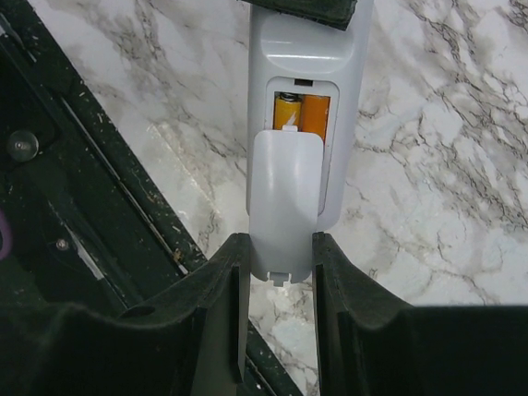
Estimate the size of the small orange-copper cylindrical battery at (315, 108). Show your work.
Real span ≈ 1.4 cm
Edges: (313, 132), (317, 96)
Span in the image = sqrt((317 - 313)^2 + (132 - 96)^2) = 36 px
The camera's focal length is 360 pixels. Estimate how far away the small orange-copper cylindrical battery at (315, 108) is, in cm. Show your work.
Distance from the camera = focal length * real span / span in the image = 360 * 1.4 / 36 = 14.0 cm
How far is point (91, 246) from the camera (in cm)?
35.0
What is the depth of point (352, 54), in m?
0.130
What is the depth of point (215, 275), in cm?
9.5
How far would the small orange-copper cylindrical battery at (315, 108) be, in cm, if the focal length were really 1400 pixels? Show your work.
Distance from the camera = focal length * real span / span in the image = 1400 * 1.4 / 36 = 54.4 cm
